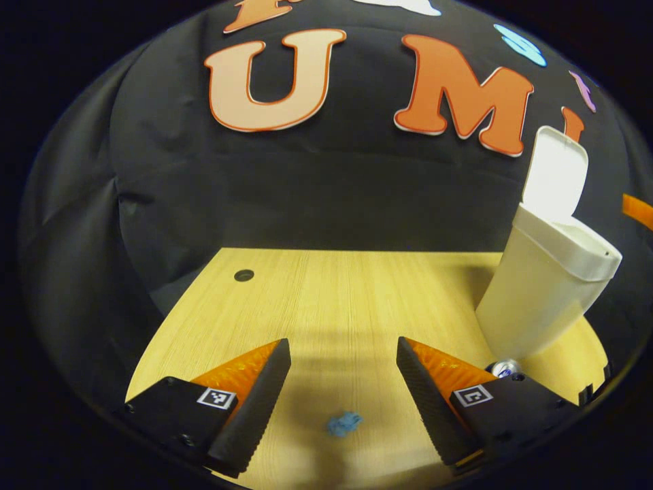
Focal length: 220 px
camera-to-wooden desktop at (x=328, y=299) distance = 435 mm
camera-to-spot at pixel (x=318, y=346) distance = 329 mm
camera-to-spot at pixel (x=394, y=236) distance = 547 mm
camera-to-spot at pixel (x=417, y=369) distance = 93 mm
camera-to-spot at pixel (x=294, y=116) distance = 381 mm
